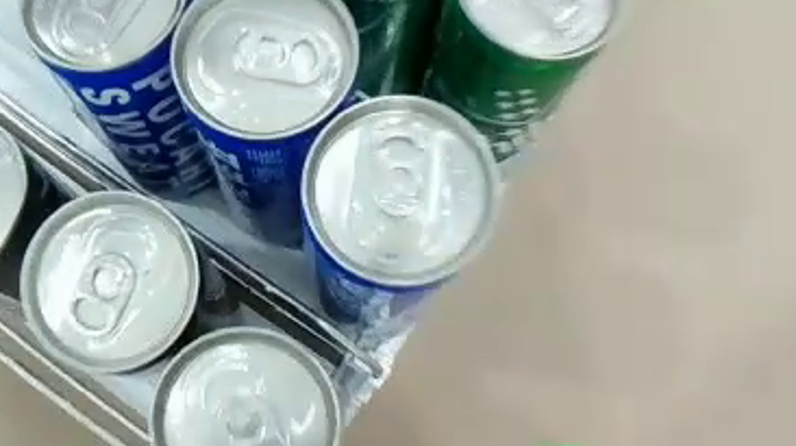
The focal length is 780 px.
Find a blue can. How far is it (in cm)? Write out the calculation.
Position in the image: (264, 44)
Edge pixels: (174, 71), (324, 122)
Span in pixels = √((324 - 174)² + (122 - 71)²) = 158 px
True span ≈ 4.5 cm
Distance from the camera = focal length × true span / span in pixels = 780 × 4.5 / 158 = 22.2 cm
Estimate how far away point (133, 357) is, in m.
0.210
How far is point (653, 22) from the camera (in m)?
0.374
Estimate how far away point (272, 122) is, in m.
0.209
